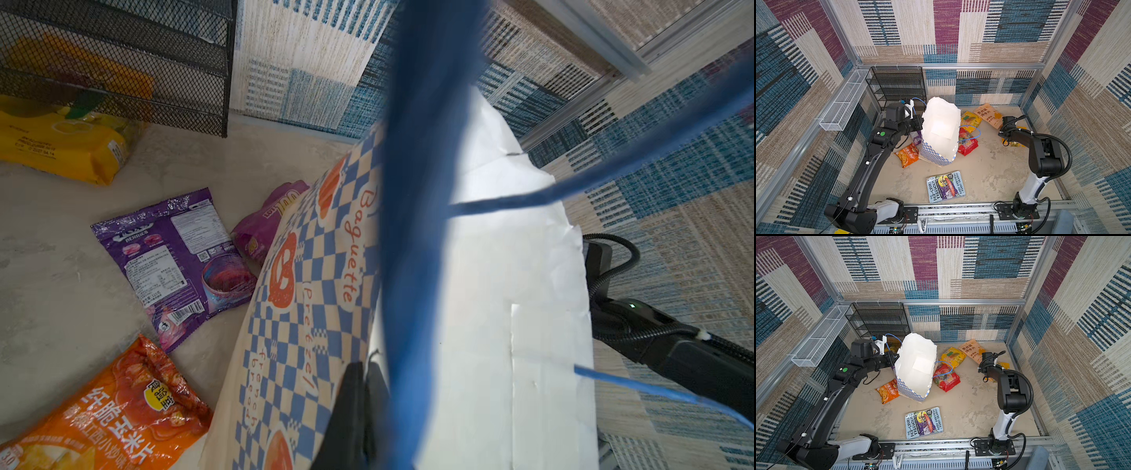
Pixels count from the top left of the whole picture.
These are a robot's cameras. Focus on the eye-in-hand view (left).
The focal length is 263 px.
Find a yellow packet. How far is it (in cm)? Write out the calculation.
Position in the image: (61, 150)
Edges: (58, 175), (71, 119)
Apparent span = √((71 - 58)² + (175 - 119)²) = 57 px
True span ≈ 6.7 cm
Distance = focal length × true span / apparent span = 263 × 6.7 / 57 = 30.9 cm
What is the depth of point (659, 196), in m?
0.560
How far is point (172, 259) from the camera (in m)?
0.337
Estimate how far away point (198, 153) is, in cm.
43.8
